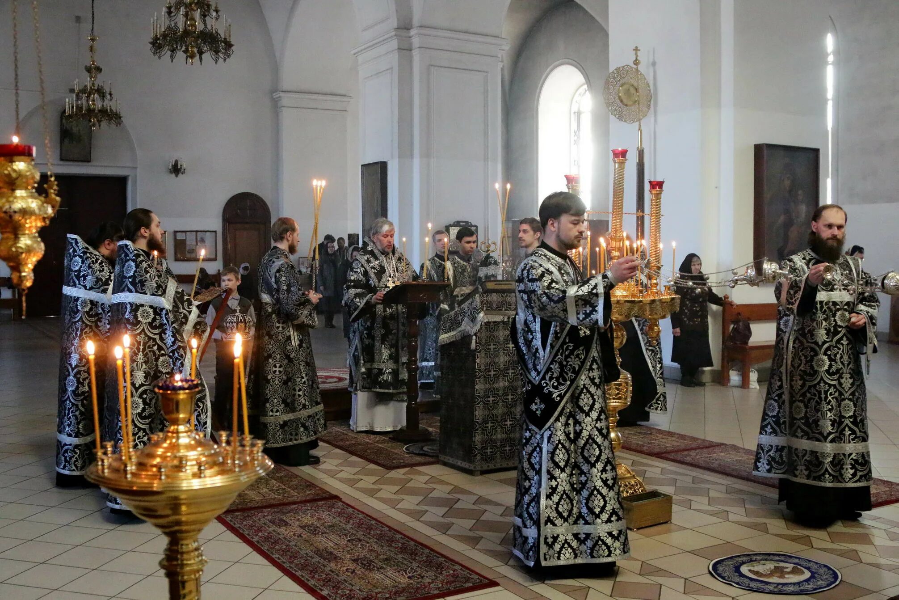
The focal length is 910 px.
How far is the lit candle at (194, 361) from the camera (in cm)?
265.3
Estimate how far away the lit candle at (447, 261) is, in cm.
709.0
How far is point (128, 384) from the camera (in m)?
2.090
